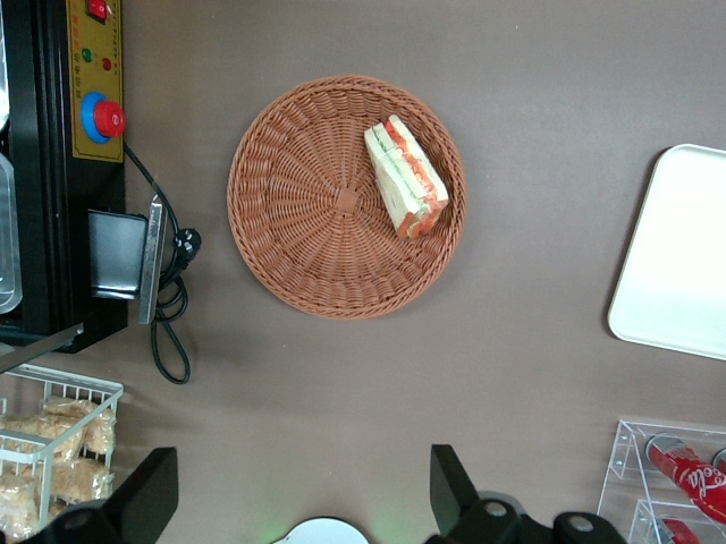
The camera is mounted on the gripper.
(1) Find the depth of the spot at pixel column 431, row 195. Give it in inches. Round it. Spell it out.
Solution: Nineteen inches
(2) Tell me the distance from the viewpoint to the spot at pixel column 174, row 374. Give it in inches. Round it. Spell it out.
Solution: Twenty-five inches
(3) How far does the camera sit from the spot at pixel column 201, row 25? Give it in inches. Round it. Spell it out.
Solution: Twenty-two inches
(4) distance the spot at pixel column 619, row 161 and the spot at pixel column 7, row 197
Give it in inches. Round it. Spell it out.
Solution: Twenty-eight inches
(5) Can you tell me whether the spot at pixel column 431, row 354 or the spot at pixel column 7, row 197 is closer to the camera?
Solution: The spot at pixel column 7, row 197
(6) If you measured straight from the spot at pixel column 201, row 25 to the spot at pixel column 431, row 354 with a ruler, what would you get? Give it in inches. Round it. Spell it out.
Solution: Twenty-one inches
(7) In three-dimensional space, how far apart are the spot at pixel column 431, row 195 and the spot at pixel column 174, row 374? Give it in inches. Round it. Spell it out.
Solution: Eighteen inches
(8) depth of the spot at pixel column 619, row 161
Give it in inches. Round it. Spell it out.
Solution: Twenty-two inches
